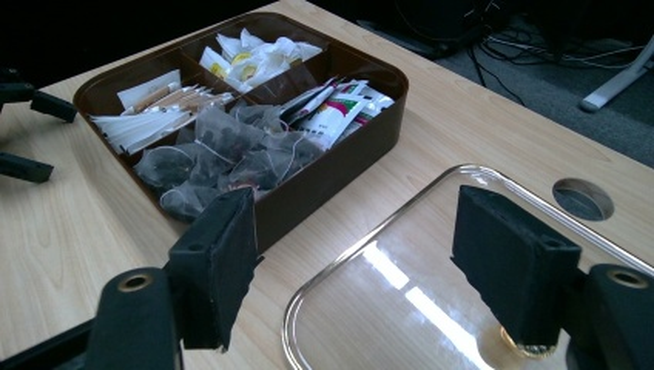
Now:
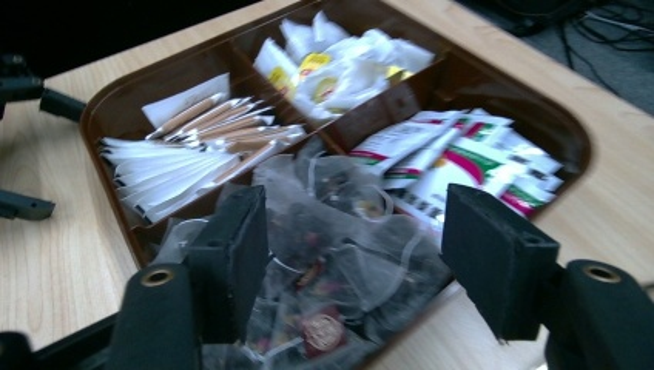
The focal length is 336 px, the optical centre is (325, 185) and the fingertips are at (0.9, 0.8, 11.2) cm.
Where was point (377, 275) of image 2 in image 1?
[278, 161]
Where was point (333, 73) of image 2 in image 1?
[253, 62]
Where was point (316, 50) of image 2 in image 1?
[243, 51]
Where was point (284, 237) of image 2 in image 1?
[219, 146]
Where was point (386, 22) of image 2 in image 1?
[293, 33]
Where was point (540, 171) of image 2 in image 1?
[377, 102]
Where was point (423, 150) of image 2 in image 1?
[311, 99]
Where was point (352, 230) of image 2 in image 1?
[262, 139]
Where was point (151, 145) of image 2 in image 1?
[125, 116]
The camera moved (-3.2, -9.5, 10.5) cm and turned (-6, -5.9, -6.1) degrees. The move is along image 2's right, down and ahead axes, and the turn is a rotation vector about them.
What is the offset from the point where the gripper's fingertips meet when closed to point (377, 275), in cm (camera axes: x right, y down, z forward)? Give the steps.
Match in image 1: (278, 161)
Lens distortion: small
Corrected for the turn = (278, 161) rotated by (6, 5.9, 6.1) degrees = (317, 123)
Shift in y = 123 - 275 = -152 px
Pixels from centre = 123 - 185 = -62 px
Depth = (focal length × move down - pixels from centre × move ahead) / shift = (336 × (-9.5) - (-62) × 10.5) / (-152) = (-3192 - (-651)) / (-152) = -2541 / (-152) = 16.7 cm
Right of the camera = (x - centre x) × depth / focal length = (377 - 325) × 16.7 / 336 = 2.6 cm
Down from the camera = (y - centre y) × depth / focal length = (275 - 185) × 16.7 / 336 = 4.5 cm
Offset = (right, down, depth) - fingertips = (2.6, 4.5, 16.7) - (0.9, 0.8, 11.2) = (1.7, 3.7, 5.5) cm
Would the fingertips close on that exact spot? no
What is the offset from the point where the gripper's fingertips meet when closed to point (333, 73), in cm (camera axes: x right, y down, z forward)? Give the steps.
Match in image 1: (253, 62)
Lens distortion: small
Corrected for the turn = (253, 62) rotated by (6, 5.9, 6.1) degrees = (302, 17)
Shift in y = 17 - 73 = -56 px
Pixels from centre = 17 - 185 = -168 px
Depth = (focal length × move down - pixels from centre × move ahead) / shift = (336 × (-9.5) - (-168) × 10.5) / (-56) = (-3192 - (-1764)) / (-56) = -1428 / (-56) = 25.5 cm
Right of the camera = (x - centre x) × depth / focal length = (333 - 325) × 25.5 / 336 = 0.6 cm
Down from the camera = (y - centre y) × depth / focal length = (73 - 185) × 25.5 / 336 = -8.5 cm
Offset = (right, down, depth) - fingertips = (0.6, -8.5, 25.5) - (0.9, 0.8, 11.2) = (-0.3, -9.3, 14.3) cm
Would the fingertips close on that exact spot? no
